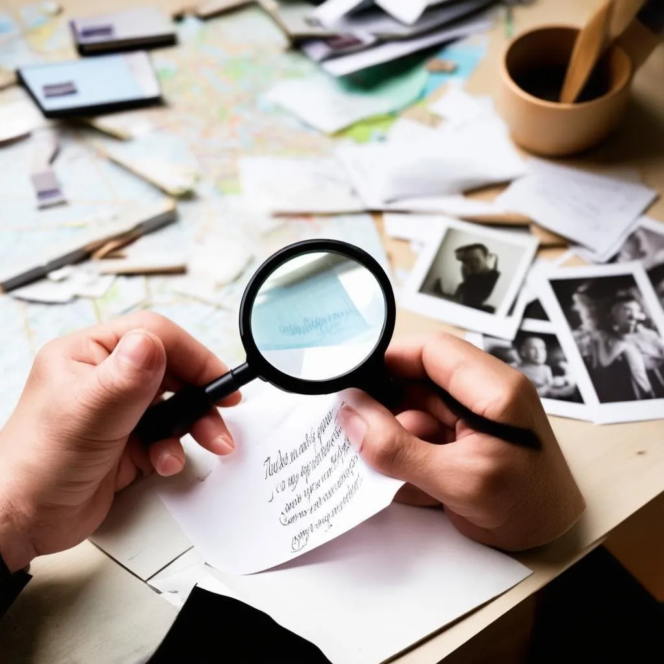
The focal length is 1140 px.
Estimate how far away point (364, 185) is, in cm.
79.1
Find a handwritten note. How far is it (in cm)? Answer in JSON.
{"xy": [276, 485], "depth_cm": 62.4}
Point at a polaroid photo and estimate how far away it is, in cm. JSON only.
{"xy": [472, 278], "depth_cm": 74.0}
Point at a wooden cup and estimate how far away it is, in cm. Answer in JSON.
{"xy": [555, 115], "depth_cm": 77.3}
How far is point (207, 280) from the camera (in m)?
0.744
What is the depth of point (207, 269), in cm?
75.0
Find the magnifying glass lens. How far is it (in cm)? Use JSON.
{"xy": [319, 315], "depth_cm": 59.4}
